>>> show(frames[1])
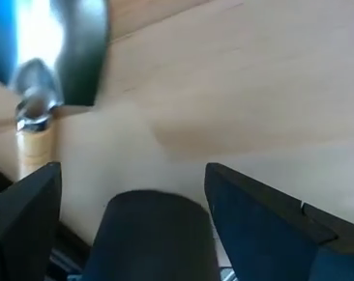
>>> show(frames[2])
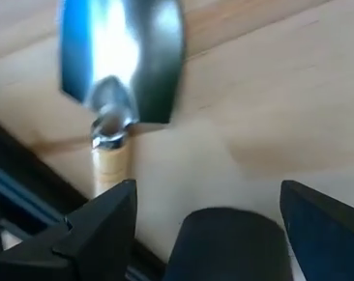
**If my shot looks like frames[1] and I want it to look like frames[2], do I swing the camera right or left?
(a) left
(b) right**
a

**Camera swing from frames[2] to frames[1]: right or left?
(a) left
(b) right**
b

